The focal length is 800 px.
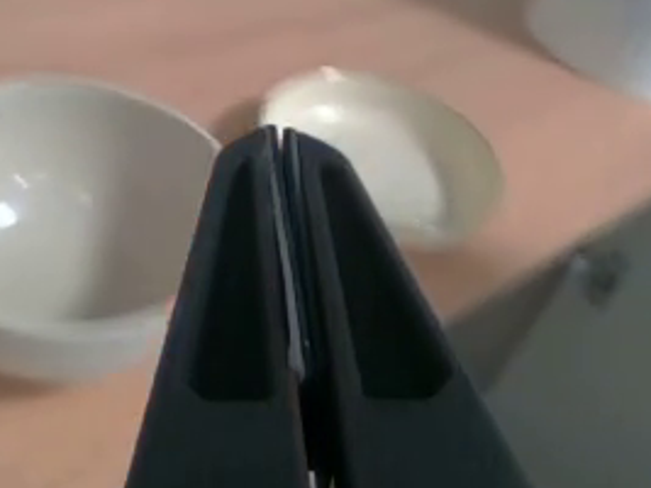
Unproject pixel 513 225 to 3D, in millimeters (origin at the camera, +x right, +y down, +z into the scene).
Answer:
(114, -12, 511)

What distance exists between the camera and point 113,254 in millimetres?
359

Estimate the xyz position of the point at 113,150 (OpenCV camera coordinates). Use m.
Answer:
(-0.101, -0.045, 0.368)

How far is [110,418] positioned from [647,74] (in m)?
0.532

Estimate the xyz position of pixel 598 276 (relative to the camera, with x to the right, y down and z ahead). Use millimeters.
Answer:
(238, 28, 740)

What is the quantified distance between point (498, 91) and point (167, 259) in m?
0.358

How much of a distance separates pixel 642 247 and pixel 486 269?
29.2 cm

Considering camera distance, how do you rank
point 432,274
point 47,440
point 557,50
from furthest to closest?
point 557,50 > point 432,274 > point 47,440

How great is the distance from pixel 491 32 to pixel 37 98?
448 millimetres

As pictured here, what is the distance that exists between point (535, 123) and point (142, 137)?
34.1cm

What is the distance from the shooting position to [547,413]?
827mm

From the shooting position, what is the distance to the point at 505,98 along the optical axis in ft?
2.034

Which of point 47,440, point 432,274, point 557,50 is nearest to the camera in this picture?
point 47,440

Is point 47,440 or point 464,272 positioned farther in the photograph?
point 464,272

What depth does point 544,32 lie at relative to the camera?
0.698 meters

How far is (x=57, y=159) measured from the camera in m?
0.365

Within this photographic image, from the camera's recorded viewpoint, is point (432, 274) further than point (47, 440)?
Yes

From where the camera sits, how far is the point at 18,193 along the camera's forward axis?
0.358m

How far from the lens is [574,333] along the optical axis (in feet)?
2.549

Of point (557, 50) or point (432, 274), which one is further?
point (557, 50)

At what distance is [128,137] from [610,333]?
538 millimetres

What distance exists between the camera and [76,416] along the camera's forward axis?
1.035ft

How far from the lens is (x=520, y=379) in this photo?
2.729 ft
